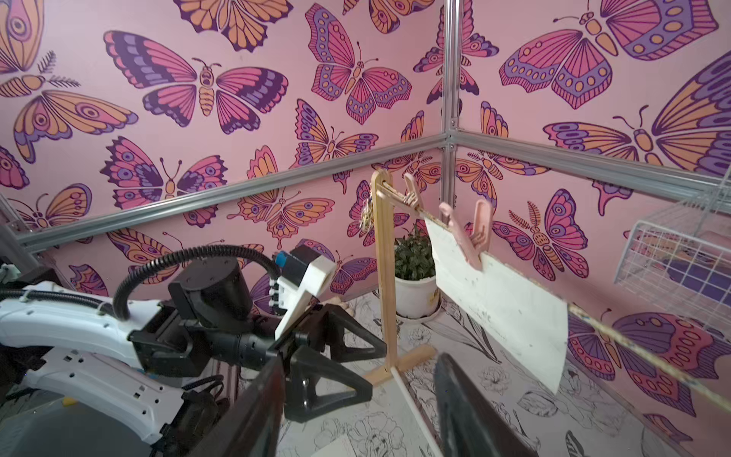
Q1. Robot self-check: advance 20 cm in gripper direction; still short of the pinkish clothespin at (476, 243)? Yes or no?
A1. no

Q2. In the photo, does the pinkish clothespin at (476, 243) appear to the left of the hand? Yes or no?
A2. no

